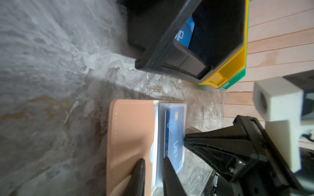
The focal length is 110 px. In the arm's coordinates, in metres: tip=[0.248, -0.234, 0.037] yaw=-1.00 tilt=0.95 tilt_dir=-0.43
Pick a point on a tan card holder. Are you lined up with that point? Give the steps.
Tan card holder: at (130, 127)
Where the gripper would land if it went straight down: (132, 154)
Offset right in the image ≈ -0.019 m
Offset up in the image ≈ 0.032 m
Image right, in the arm's axes = (cos(yaw), sin(yaw)) = (cos(-1.00), sin(-1.00)) = (0.540, -0.841)
Image up, in the arm's axes = (-sin(yaw), cos(yaw)) = (0.841, 0.540)
Move = offset right * image right + offset up * image up = -0.019 * (0.540, -0.841) + 0.032 * (0.841, 0.540) = (0.017, 0.033) m
Target = tip + move = (0.248, -0.234) + (0.017, 0.033) = (0.265, -0.201) m
Length of the move = sqrt(0.017^2 + 0.033^2) = 0.037 m
Lined up (within 0.02 m)? 0.037 >= 0.02, so no
